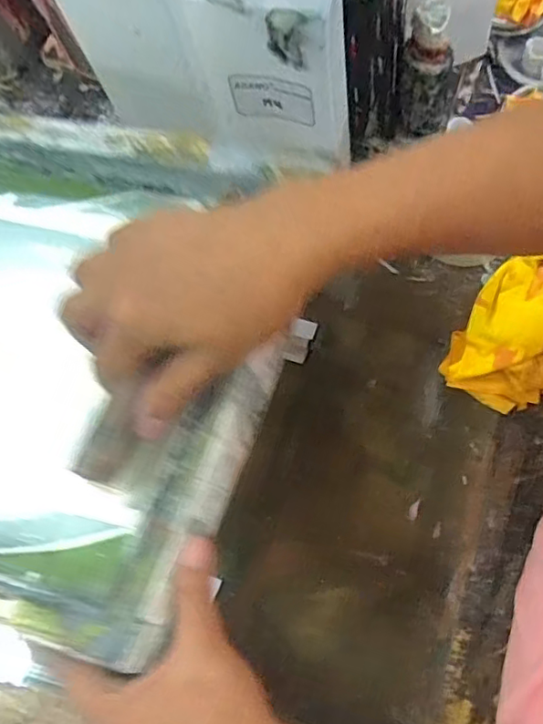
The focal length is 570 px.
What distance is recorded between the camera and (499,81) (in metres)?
0.588

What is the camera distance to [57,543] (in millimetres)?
401

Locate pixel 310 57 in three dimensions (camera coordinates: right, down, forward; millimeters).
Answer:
(34, -199, 419)

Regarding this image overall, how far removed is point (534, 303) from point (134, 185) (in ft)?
1.119

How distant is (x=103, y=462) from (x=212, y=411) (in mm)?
68

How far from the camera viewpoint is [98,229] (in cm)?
51.8

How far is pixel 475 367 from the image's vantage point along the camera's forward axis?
0.461 m

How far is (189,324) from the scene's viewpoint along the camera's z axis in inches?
11.96

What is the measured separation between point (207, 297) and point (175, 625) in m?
0.184

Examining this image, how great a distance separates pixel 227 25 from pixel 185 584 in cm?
35.4

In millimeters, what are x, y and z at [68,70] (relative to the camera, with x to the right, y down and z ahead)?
(-179, -269, 650)

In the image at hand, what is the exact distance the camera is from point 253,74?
0.449 m

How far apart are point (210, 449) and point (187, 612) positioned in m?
0.094

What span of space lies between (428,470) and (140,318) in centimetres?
26.8

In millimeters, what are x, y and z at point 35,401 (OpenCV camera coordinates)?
(-166, 36, 473)

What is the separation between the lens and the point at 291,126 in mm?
479

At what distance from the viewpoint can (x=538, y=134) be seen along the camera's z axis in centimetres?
28.5

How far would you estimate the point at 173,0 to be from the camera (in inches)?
16.73
